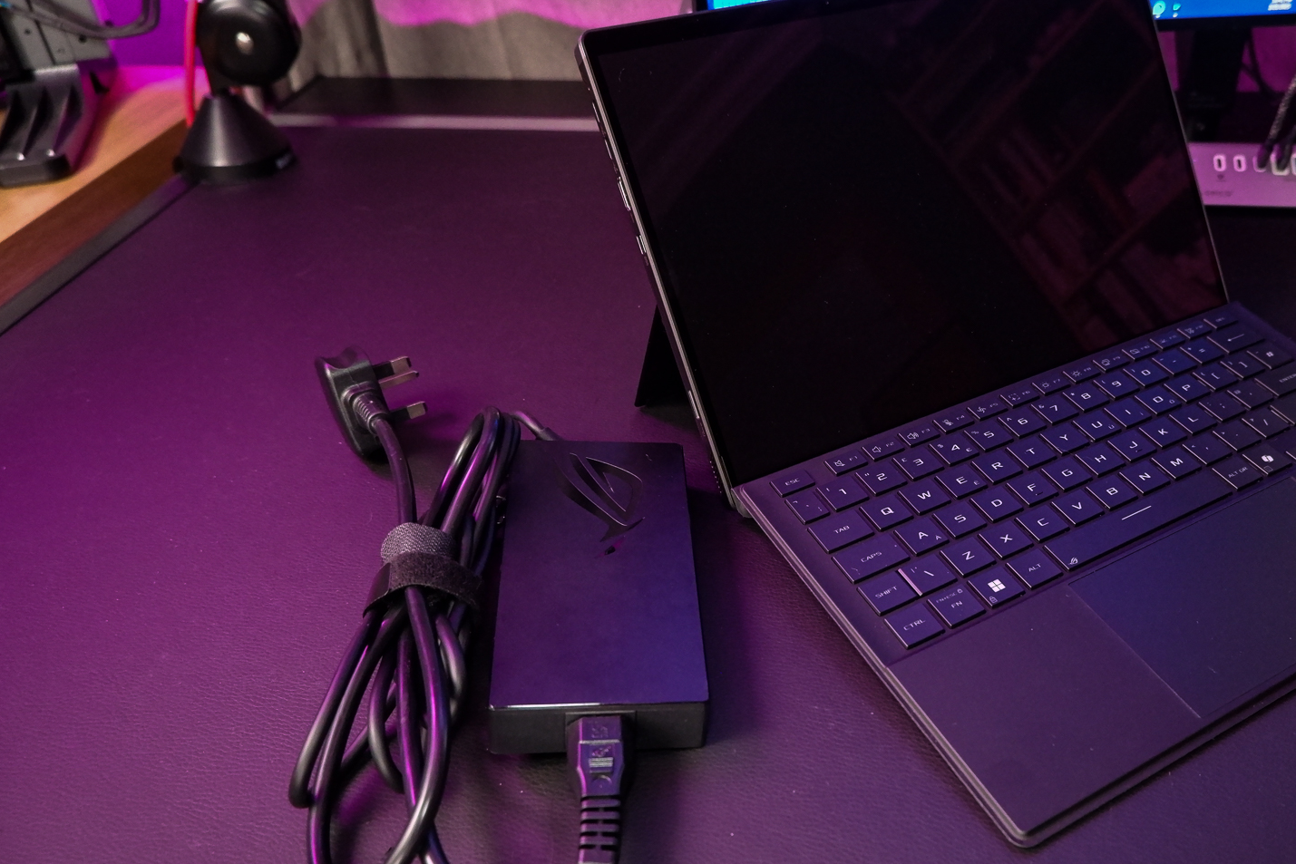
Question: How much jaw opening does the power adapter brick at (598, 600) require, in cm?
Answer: approximately 7.5 centimeters

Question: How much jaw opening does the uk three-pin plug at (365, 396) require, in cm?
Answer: approximately 5.3 centimeters

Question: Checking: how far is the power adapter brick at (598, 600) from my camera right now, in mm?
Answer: approximately 527 millimeters

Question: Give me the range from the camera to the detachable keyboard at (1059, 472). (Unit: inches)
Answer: approximately 23.5 inches

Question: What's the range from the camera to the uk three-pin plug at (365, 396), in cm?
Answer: approximately 63.1 centimeters

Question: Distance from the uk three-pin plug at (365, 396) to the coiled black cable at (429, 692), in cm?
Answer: approximately 20.1 centimeters

